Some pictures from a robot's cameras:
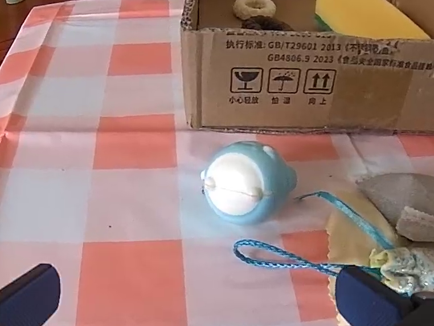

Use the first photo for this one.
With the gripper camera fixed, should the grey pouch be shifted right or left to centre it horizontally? left
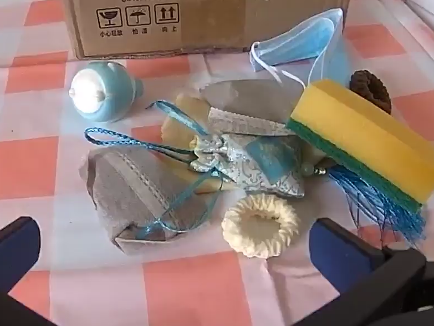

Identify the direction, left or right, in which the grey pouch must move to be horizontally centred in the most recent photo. right
